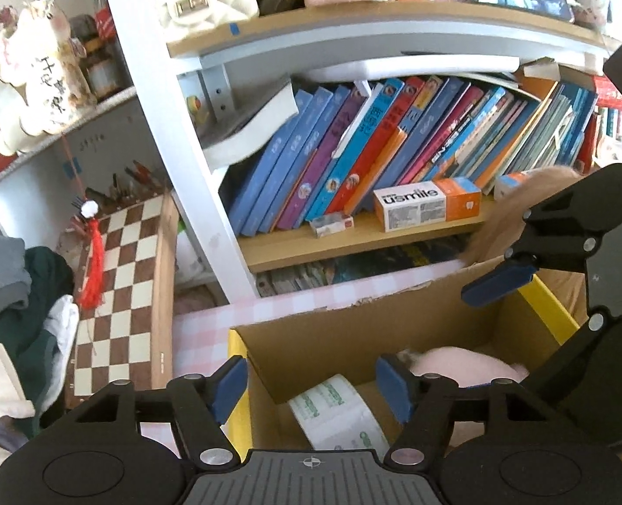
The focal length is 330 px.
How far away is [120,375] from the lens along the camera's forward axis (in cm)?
28.6

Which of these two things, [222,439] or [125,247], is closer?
[222,439]

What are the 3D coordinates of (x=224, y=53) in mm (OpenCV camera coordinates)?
(-112, -264, 361)

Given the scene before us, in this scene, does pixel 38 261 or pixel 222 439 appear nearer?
pixel 222 439

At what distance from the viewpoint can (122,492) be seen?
0.128 ft

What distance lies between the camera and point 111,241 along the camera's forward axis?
14.88 inches

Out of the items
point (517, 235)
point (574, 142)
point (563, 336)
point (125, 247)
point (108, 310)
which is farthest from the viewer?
point (574, 142)

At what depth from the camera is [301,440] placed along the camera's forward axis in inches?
9.87

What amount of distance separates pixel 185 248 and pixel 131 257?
0.111m

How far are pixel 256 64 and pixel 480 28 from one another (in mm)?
370

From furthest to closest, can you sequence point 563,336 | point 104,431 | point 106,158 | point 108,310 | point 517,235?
point 106,158
point 108,310
point 517,235
point 563,336
point 104,431

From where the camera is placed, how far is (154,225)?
1.232 feet

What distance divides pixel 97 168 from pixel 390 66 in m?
0.625

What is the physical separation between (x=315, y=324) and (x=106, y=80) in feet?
1.331

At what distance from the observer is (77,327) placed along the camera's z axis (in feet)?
1.062

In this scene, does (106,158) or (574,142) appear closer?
(574,142)

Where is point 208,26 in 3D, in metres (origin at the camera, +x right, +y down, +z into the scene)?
(-0.102, -0.230, 0.258)

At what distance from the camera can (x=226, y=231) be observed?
1.227ft

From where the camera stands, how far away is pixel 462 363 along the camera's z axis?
213 millimetres

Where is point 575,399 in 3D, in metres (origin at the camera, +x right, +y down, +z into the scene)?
(0.089, 0.047, 0.074)

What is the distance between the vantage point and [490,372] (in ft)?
0.659

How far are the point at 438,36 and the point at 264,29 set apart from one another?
0.335m

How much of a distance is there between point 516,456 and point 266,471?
51 mm
